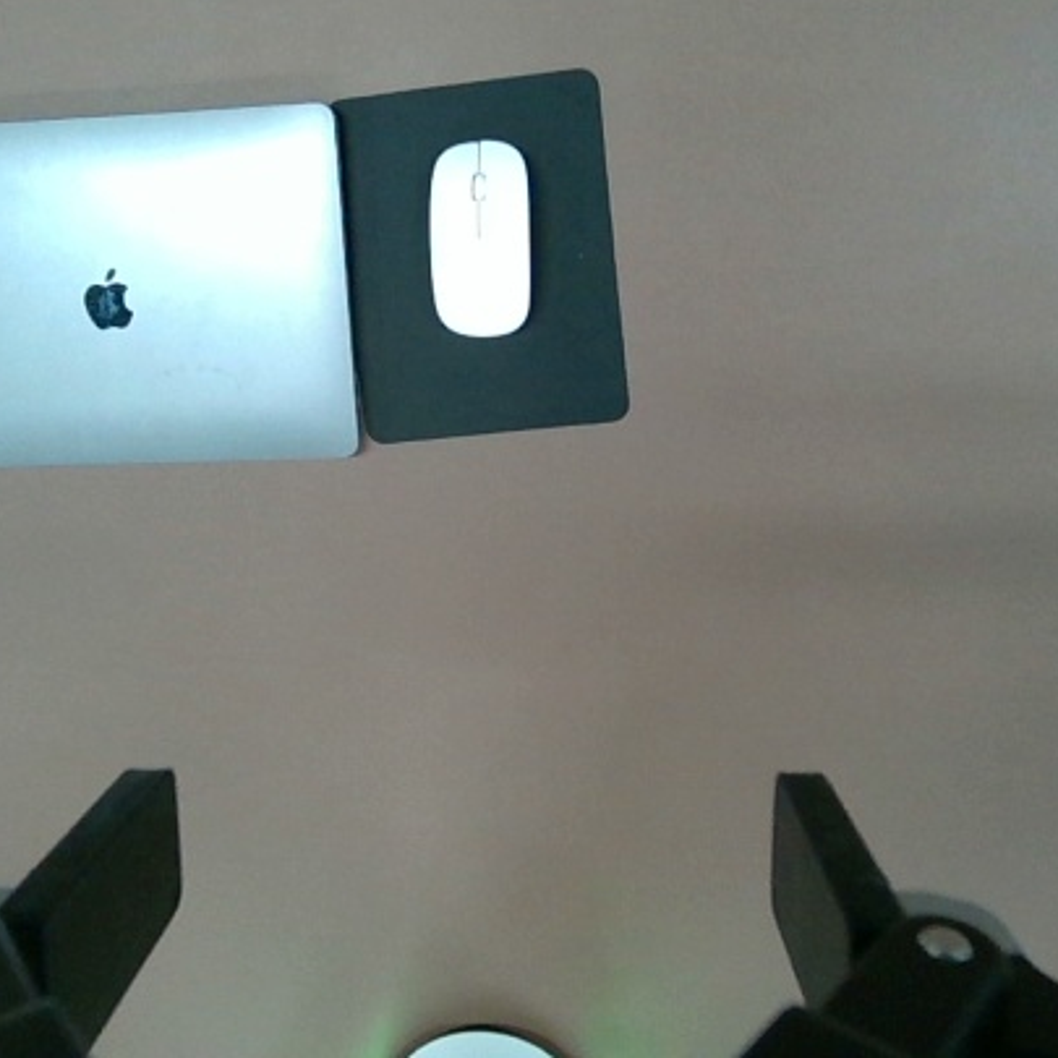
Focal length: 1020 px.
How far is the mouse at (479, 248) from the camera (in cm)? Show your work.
Actual size ≈ 11.6 cm
Edge pixels: (479, 139), (479, 338)
Size in pixels = 338 - 139 = 199 px
Distance = focal length · actual size / size in pixels = 1020 · 11.6 / 199 = 59.5 cm
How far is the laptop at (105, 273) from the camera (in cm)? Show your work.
Actual size ≈ 20.8 cm
Edge pixels: (96, 119), (117, 461)
Size in pixels = √((117 - 96)² + (461 - 119)²) = 343 px
Distance = focal length · actual size / size in pixels = 1020 · 20.8 / 343 = 61.9 cm
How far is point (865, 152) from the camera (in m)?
0.584
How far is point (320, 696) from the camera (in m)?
0.665
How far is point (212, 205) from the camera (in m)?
0.602
